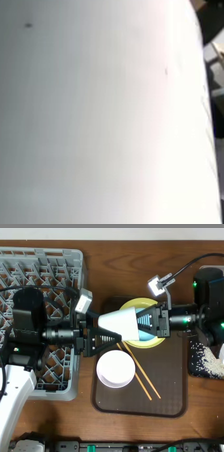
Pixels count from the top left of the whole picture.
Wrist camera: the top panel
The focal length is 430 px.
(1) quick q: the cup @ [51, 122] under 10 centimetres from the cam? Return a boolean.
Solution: true
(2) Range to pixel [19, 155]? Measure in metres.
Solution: 0.062 metres
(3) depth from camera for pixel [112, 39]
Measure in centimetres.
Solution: 7.6 centimetres
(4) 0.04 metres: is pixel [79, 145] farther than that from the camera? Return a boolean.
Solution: true
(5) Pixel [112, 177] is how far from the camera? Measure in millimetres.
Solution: 64 millimetres
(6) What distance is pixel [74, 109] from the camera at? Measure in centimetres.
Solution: 6.7 centimetres
